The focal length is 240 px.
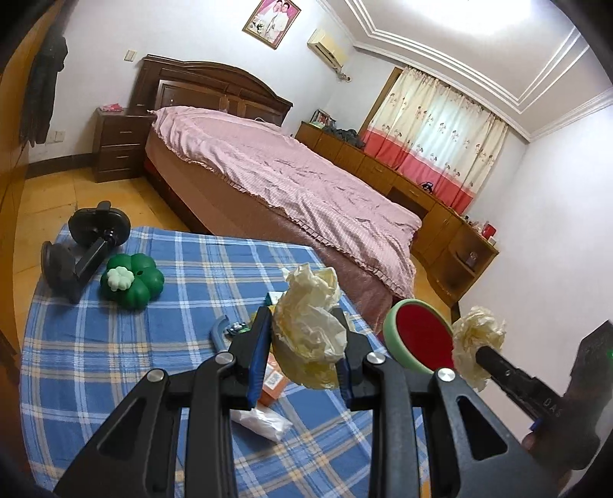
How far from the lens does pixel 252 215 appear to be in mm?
994

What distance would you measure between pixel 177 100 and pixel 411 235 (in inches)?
85.43

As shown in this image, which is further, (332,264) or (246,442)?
(332,264)

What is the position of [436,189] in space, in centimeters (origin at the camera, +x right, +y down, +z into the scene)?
(186.3, -89.4, 283.5)

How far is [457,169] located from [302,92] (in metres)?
2.44

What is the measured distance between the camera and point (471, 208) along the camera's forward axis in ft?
8.72

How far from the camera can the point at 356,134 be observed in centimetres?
309.2

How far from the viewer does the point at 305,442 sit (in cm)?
20.7

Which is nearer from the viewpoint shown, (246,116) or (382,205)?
(382,205)

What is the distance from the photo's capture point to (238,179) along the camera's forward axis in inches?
40.40

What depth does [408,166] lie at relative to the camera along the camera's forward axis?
2.94 meters

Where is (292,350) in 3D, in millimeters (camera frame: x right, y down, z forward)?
(-4, 39, 89)

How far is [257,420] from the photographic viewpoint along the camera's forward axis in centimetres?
18.9

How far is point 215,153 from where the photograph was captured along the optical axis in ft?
3.68

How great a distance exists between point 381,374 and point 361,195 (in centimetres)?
171.1

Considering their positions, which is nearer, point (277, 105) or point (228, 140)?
point (228, 140)

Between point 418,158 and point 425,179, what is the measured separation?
1.014ft

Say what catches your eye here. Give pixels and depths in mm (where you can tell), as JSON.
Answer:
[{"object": "black dumbbell", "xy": [94, 258]}, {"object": "green pumpkin-shaped toy", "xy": [132, 280], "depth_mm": 240}, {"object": "pink cover", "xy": [276, 180], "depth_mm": 1078}, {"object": "blue checked table", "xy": [115, 364], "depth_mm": 176}, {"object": "orange box", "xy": [272, 383], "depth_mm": 212}, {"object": "white wrapper", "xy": [264, 421], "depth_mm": 188}]
